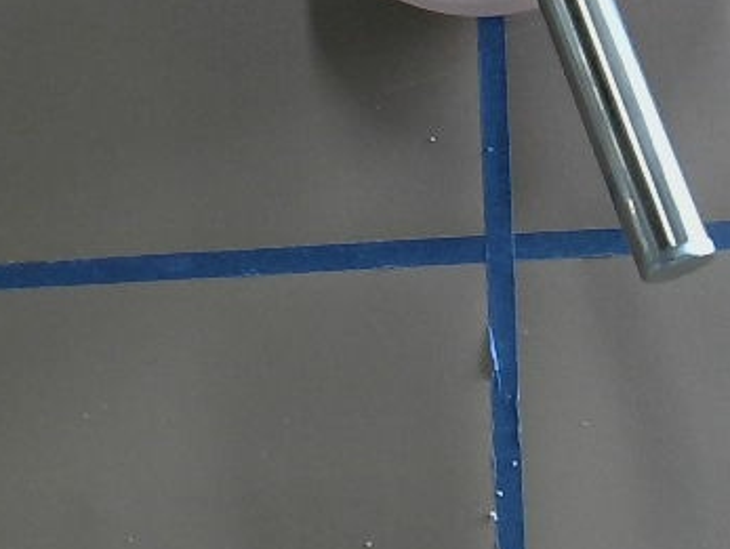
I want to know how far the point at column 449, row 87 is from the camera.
14.1 inches
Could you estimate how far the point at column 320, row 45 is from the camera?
14.6 inches
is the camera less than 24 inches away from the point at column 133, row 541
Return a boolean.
True
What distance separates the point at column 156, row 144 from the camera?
15.0 inches
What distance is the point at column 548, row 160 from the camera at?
13.7 inches
